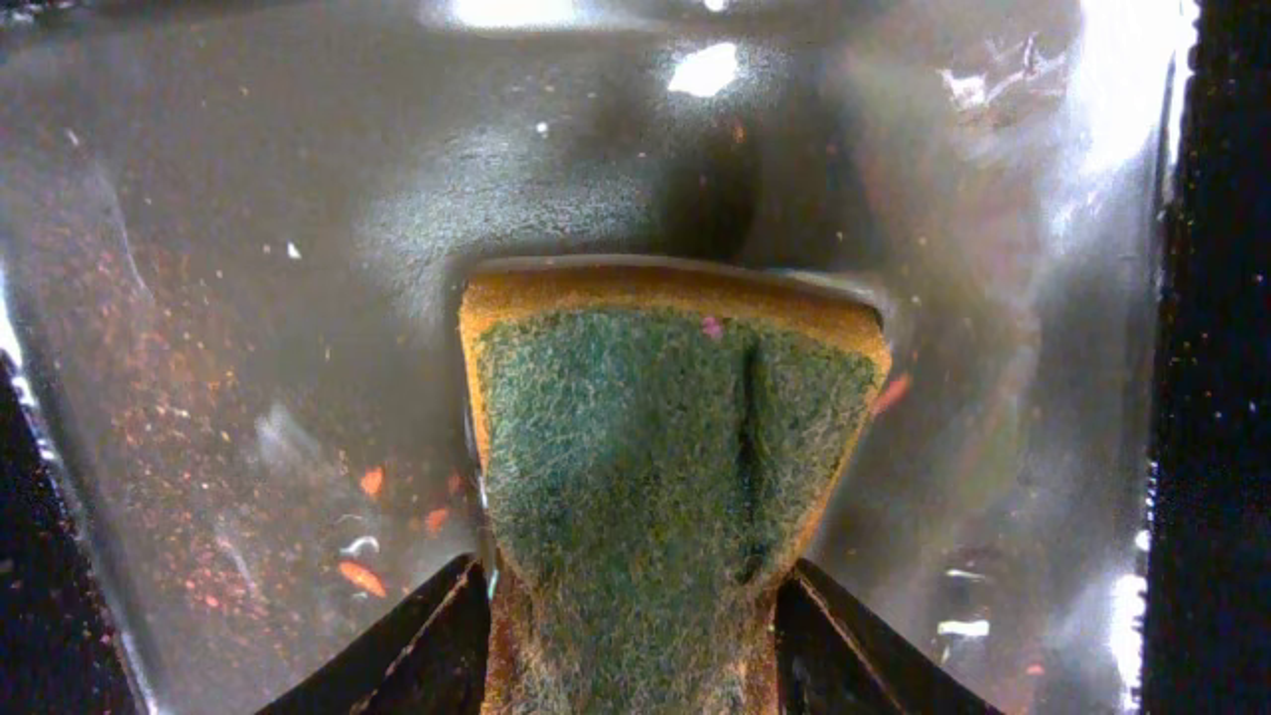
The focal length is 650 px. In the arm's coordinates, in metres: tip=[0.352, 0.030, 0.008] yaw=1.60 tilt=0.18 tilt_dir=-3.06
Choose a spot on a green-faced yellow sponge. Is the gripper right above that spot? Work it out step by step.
Green-faced yellow sponge: at (678, 378)
Going straight down, the gripper lands at: (628, 591)
Offset right in the image ≈ 0.006 m
Offset up in the image ≈ 0.036 m
Image right, in the arm's axes = (cos(yaw), sin(yaw)) = (cos(1.60), sin(1.60)) = (-0.029, 1.000)
Image up, in the arm's axes = (-sin(yaw), cos(yaw)) = (-1.000, -0.029)
Move = offset right × image right + offset up × image up = 0.006 × (-0.029, 1.000) + 0.036 × (-1.000, -0.029) = (-0.036, 0.005) m
Target = tip + move = (0.352, 0.030) + (-0.036, 0.005) = (0.316, 0.035) m
Length of the move = √((-0.036)² + 0.005²) = 0.036 m
Lined up (within 0.02 m)? 0.036 ≥ 0.02, so no
